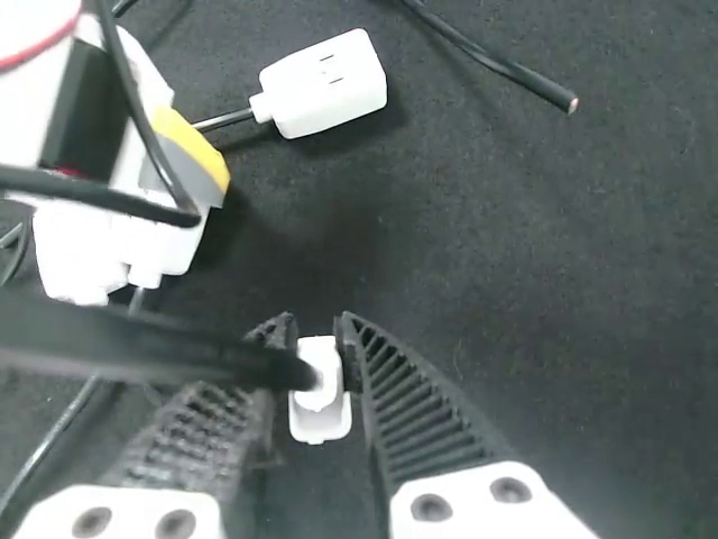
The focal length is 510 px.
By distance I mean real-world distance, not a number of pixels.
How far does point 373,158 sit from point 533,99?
0.236ft

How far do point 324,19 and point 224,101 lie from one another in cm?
6.1

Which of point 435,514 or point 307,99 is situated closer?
point 435,514

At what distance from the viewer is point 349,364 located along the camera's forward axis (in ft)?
0.395

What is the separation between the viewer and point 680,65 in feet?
0.694

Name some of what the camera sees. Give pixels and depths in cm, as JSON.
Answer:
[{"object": "loose socket", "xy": [324, 80], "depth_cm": 20.8}, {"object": "small white plug", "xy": [320, 407], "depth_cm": 11.7}]

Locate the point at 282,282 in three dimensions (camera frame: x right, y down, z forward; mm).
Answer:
(-29, 8, 208)

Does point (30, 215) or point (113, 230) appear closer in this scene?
point (113, 230)

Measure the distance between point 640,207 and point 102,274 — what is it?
8.01 inches

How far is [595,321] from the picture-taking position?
0.188 meters

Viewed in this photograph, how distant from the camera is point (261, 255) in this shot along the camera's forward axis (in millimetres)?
212

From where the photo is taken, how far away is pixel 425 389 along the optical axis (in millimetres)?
101

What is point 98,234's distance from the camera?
0.586ft

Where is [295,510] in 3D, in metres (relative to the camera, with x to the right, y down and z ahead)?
(-0.020, 0.089, 0.184)

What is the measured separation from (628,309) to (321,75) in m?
0.149

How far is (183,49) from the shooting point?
0.245 meters

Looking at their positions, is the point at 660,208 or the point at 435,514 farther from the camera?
the point at 660,208

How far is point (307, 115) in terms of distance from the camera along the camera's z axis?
211 millimetres
